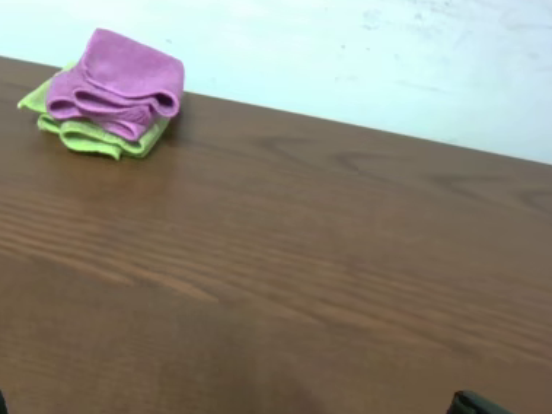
* **the purple cloth near 120,91 grasp width:** 11.0 cm
